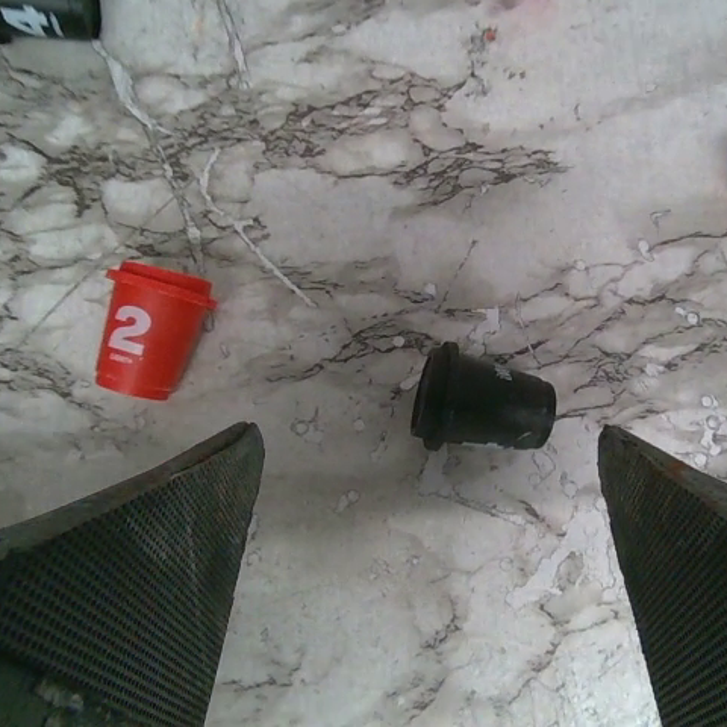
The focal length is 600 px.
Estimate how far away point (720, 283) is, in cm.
23.1
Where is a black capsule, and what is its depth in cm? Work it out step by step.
Pixel: (480, 400)
Opposite edges: (418, 387), (548, 439)
Size in pixels = sqrt((548 - 418)^2 + (439 - 387)^2) = 140 px
Real size ≈ 4.6 cm
Distance from the camera = focal length * real size / size in pixels = 600 * 4.6 / 140 = 19.7 cm
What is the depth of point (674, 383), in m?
0.222
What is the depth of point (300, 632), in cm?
19.8
